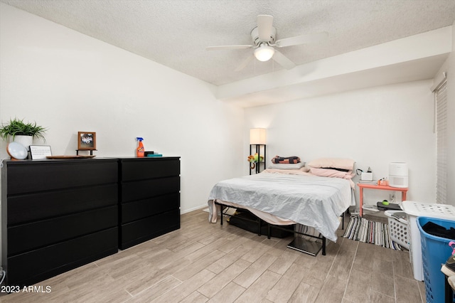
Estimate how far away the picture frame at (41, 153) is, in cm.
199.9
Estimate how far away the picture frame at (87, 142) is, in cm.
250.4
